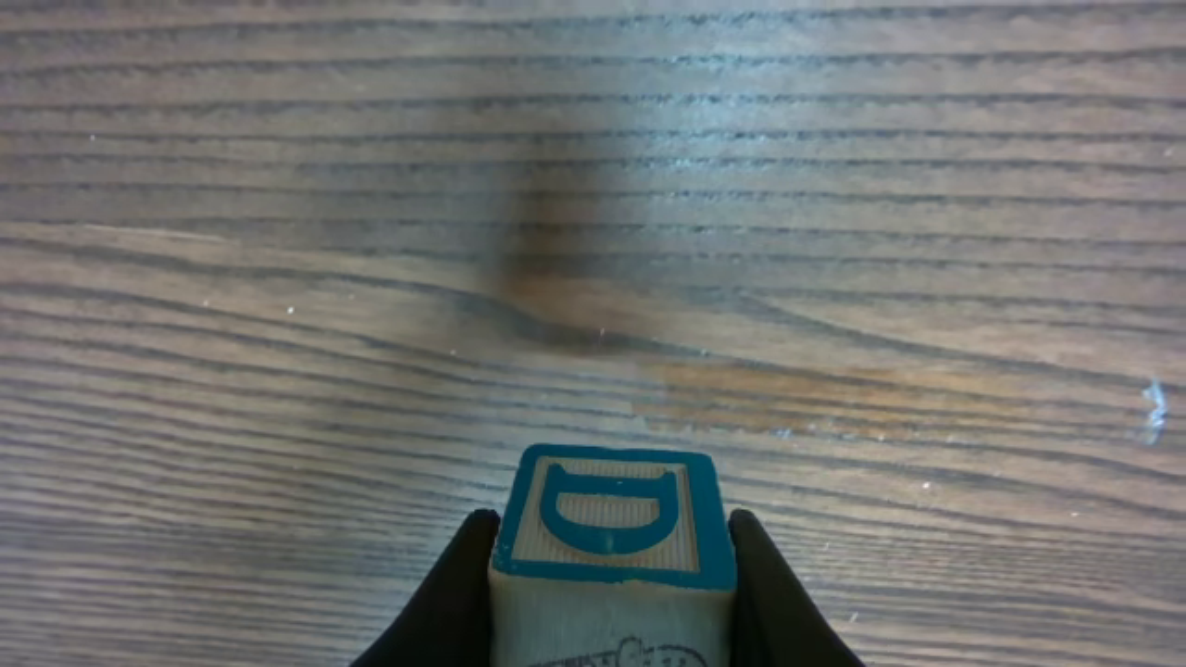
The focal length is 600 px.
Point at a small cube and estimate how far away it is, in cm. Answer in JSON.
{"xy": [612, 562], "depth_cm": 7.5}
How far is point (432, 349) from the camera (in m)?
0.140
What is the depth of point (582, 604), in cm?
7.3
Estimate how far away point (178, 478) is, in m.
0.146
